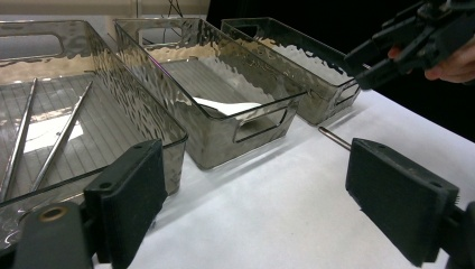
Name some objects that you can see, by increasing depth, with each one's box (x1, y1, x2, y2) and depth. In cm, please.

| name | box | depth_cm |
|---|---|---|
| silver metal chopstick | [0, 77, 37, 203] | 22.5 |
| silver metal chopstick | [30, 81, 93, 192] | 28.0 |
| gray transparent plastic bin | [0, 20, 188, 250] | 31.2 |
| white plastic spoon | [194, 98, 261, 115] | 34.9 |
| silver metal chopstick | [318, 127, 351, 150] | 38.1 |
| gray transparent plastic bin | [115, 18, 305, 169] | 45.9 |
| gray transparent plastic bin | [221, 18, 360, 126] | 51.1 |

